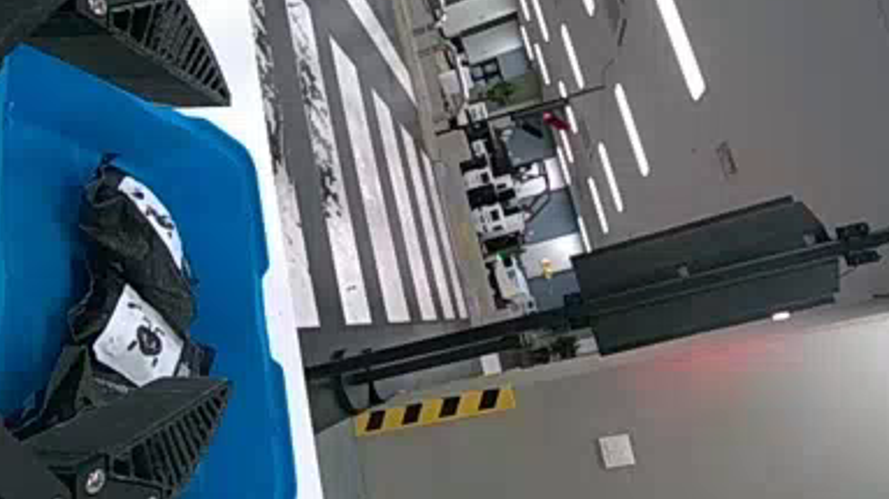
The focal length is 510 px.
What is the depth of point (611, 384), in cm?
219.0
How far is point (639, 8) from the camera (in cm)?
503.8
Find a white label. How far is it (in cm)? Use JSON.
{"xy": [138, 344], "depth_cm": 33.2}
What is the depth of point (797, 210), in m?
1.532
